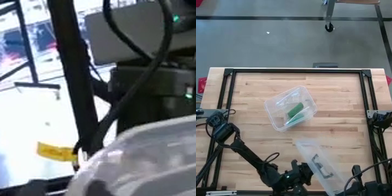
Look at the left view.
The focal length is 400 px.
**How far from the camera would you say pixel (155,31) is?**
119.0 cm

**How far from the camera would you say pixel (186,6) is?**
122.6 cm

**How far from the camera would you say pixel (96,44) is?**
123.7 cm

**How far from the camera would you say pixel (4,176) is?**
235.1 cm

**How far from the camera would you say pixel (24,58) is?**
350.3 cm

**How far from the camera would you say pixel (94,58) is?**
112.4 cm

